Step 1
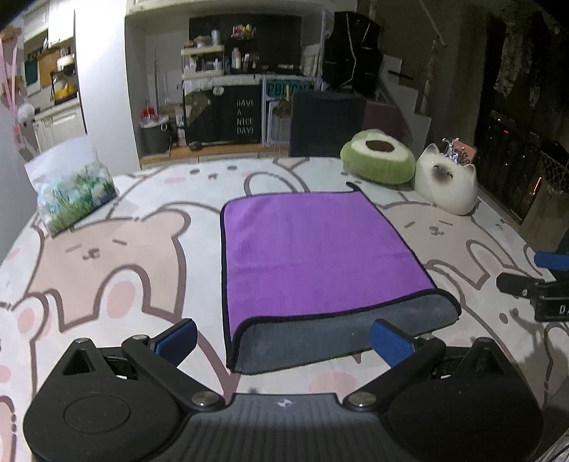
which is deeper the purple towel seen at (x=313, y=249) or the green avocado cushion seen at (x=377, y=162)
the green avocado cushion
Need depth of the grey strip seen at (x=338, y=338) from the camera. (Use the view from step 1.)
about 265 mm
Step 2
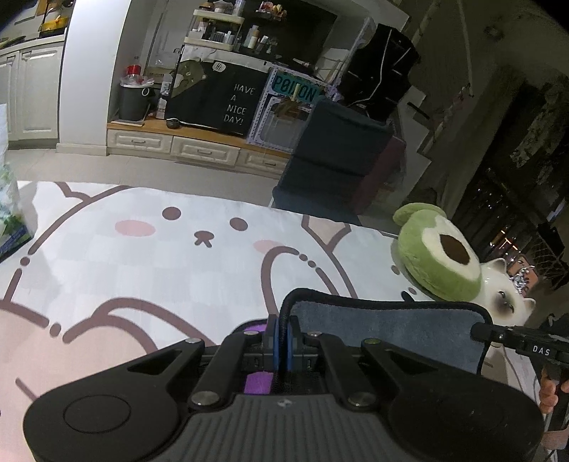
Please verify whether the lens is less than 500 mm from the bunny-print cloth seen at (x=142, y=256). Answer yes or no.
yes
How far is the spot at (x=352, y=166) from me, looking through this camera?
about 1053 mm
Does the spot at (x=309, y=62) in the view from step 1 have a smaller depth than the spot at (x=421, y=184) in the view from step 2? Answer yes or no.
yes
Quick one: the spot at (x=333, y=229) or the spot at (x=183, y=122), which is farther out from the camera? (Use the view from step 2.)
the spot at (x=183, y=122)
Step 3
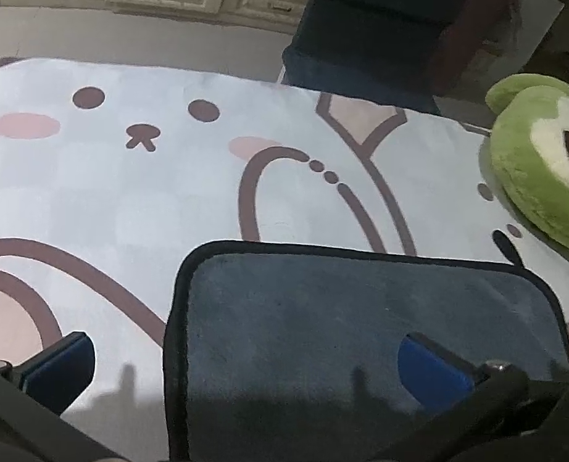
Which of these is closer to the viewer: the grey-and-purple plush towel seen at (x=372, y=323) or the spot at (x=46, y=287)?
the spot at (x=46, y=287)
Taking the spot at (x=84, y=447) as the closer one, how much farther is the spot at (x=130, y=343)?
about 156 mm
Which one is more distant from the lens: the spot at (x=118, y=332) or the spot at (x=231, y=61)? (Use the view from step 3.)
the spot at (x=231, y=61)
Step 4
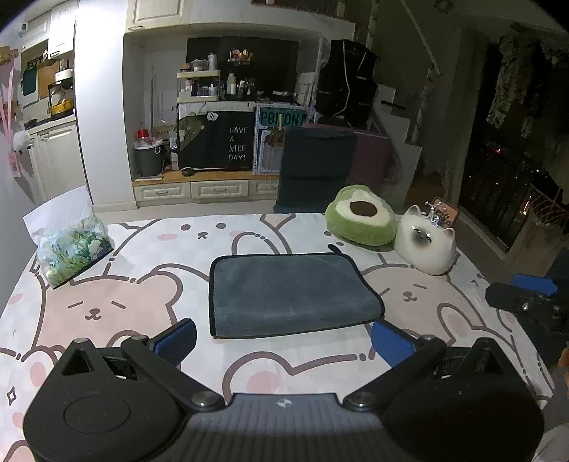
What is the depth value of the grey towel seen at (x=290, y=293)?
about 468 mm
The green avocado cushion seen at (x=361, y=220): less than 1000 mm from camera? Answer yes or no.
yes
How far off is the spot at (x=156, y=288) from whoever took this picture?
about 452 mm
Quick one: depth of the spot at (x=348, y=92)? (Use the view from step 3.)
about 998 mm
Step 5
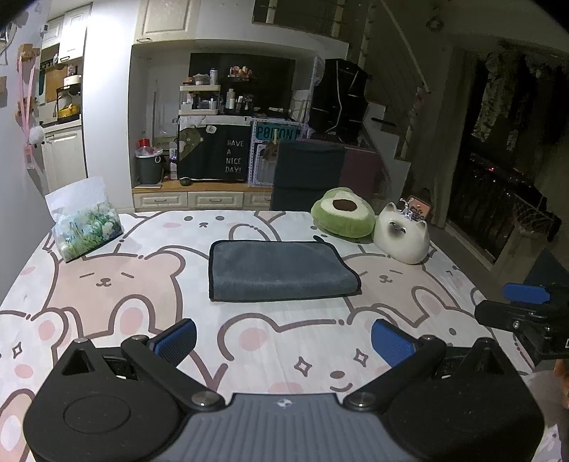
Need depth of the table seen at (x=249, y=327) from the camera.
about 428 mm
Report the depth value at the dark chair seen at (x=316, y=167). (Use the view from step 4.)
about 1252 mm
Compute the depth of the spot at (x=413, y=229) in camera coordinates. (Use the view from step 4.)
about 562 mm
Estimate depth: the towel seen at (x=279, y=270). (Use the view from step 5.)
about 541 mm
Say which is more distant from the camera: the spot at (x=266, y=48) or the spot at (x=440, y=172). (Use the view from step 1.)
the spot at (x=266, y=48)
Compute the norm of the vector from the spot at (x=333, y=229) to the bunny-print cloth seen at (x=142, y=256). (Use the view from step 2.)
about 284 mm
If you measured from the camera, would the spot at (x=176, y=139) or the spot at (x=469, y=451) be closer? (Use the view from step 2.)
the spot at (x=469, y=451)
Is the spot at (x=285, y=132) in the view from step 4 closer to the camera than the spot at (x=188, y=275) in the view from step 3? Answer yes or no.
no
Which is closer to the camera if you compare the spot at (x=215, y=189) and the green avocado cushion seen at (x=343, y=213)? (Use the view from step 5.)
the green avocado cushion seen at (x=343, y=213)
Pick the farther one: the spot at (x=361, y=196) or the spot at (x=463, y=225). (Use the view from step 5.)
the spot at (x=463, y=225)
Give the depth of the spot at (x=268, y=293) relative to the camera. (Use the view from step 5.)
about 477 mm
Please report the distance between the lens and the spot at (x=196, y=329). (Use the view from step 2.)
about 223 mm
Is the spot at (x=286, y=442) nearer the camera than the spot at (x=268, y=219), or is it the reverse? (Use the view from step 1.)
the spot at (x=286, y=442)
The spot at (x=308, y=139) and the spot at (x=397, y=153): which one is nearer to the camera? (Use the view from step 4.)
the spot at (x=308, y=139)
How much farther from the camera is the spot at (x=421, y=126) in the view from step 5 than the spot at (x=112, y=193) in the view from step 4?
627 mm
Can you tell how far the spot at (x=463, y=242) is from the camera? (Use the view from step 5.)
about 2533 mm
